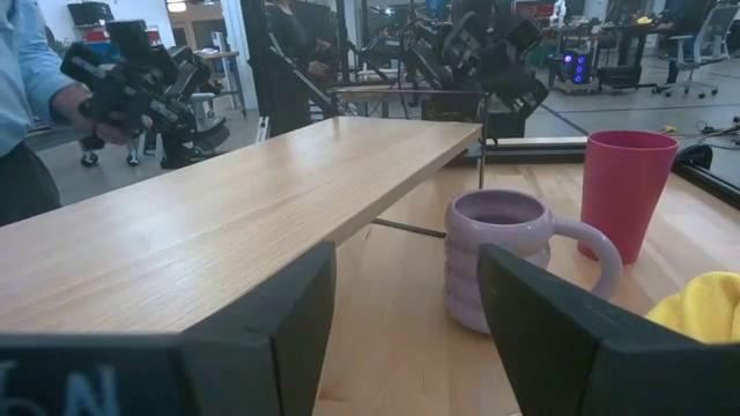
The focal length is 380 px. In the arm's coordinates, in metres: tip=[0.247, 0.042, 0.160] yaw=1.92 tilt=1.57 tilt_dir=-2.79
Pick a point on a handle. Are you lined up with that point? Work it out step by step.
Handle: at (571, 229)
Spot straight below the gripper: (406, 358)
Offset right in the image ≈ 0.145 m
Offset up in the image ≈ 0.176 m
Image right, in the arm's axes = (cos(yaw), sin(yaw)) = (cos(1.92), sin(1.92)) = (-0.342, 0.940)
Image up, in the arm's axes = (-sin(yaw), cos(yaw)) = (-0.940, -0.342)
Move = offset right · image right + offset up · image up = 0.145 · (-0.342, 0.940) + 0.176 · (-0.940, -0.342) = (-0.215, 0.076) m
Target = tip + move = (0.247, 0.042) + (-0.215, 0.076) = (0.032, 0.118) m
Distance to move = √((-0.215)² + 0.076²) = 0.228 m
Lined up (within 0.02 m)? 0.228 ≥ 0.02, so no
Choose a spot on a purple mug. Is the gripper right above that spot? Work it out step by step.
Purple mug: at (510, 214)
Spot straight below the gripper: (406, 358)
Offset right in the image ≈ 0.110 m
Offset up in the image ≈ 0.213 m
Image right, in the arm's axes = (cos(yaw), sin(yaw)) = (cos(1.92), sin(1.92)) = (-0.342, 0.940)
Image up, in the arm's axes = (-sin(yaw), cos(yaw)) = (-0.940, -0.342)
Move = offset right · image right + offset up · image up = 0.110 · (-0.342, 0.940) + 0.213 · (-0.940, -0.342) = (-0.238, 0.031) m
Target = tip + move = (0.247, 0.042) + (-0.238, 0.031) = (0.009, 0.073) m
Distance to move = √((-0.238)² + 0.031²) = 0.240 m
Lined up (within 0.02 m)? 0.240 ≥ 0.02, so no
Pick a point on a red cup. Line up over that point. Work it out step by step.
Red cup: at (630, 156)
Spot straight below the gripper: (406, 358)
Offset right in the image ≈ 0.240 m
Offset up in the image ≈ 0.261 m
Image right, in the arm's axes = (cos(yaw), sin(yaw)) = (cos(1.92), sin(1.92)) = (-0.342, 0.940)
Image up, in the arm's axes = (-sin(yaw), cos(yaw)) = (-0.940, -0.342)
Move = offset right · image right + offset up · image up = 0.240 · (-0.342, 0.940) + 0.261 · (-0.940, -0.342) = (-0.327, 0.136) m
Target = tip + move = (0.247, 0.042) + (-0.327, 0.136) = (-0.080, 0.178) m
Distance to move = √((-0.327)² + 0.136²) = 0.354 m
Lined up already (within 0.02 m)? 0.354 ≥ 0.02, so no
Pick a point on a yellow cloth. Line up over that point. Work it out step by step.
Yellow cloth: at (700, 311)
Spot straight below the gripper: (406, 358)
Offset right in the image ≈ 0.239 m
Offset up in the image ≈ 0.149 m
Image right, in the arm's axes = (cos(yaw), sin(yaw)) = (cos(1.92), sin(1.92)) = (-0.342, 0.940)
Image up, in the arm's axes = (-sin(yaw), cos(yaw)) = (-0.940, -0.342)
Move = offset right · image right + offset up · image up = 0.239 · (-0.342, 0.940) + 0.149 · (-0.940, -0.342) = (-0.222, 0.174) m
Target = tip + move = (0.247, 0.042) + (-0.222, 0.174) = (0.025, 0.216) m
Distance to move = √((-0.222)² + 0.174²) = 0.282 m
Lined up already (within 0.02 m)? 0.282 ≥ 0.02, so no
